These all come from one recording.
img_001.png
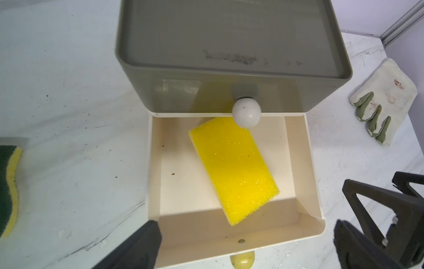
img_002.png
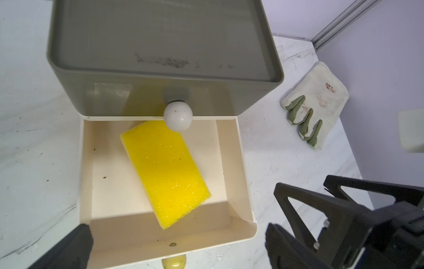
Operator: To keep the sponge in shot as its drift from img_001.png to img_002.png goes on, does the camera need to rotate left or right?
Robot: Left.
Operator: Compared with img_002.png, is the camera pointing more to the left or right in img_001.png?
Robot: Left.
